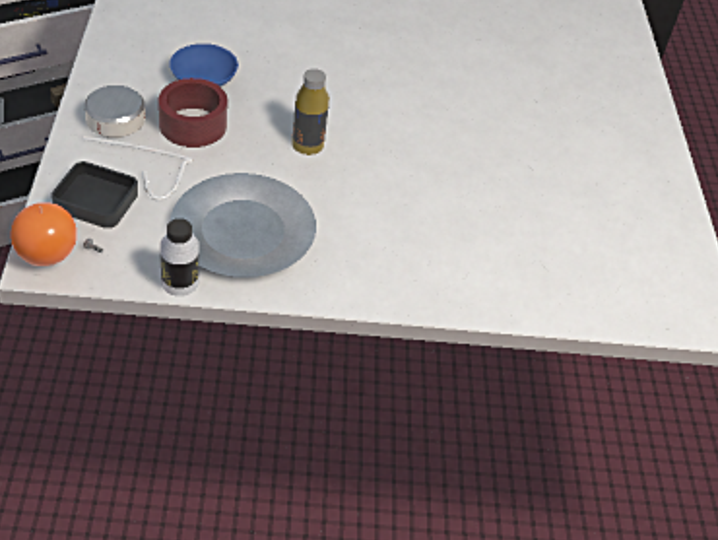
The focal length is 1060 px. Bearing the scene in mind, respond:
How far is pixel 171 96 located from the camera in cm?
151.3

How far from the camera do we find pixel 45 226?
49.93 inches

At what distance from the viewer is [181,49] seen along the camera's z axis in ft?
5.255

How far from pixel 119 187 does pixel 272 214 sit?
0.212m

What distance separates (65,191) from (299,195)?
12.41 inches

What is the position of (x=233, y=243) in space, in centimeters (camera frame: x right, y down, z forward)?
(-16.3, -3.4, 137.5)

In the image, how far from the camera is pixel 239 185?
4.720 ft

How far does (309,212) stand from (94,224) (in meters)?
0.284

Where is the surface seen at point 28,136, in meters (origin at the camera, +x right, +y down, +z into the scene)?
(-0.742, -0.297, 2.339)

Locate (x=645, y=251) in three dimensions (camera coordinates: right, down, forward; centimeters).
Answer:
(38.4, -2.5, 145.6)

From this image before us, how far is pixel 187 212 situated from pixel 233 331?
96.1 centimetres

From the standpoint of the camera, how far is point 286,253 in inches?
53.70

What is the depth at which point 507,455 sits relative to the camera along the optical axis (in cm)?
219.7

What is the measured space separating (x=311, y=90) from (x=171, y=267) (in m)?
0.335

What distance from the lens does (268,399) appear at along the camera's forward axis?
222.0cm

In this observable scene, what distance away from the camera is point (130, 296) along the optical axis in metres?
1.301

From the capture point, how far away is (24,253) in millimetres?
1276
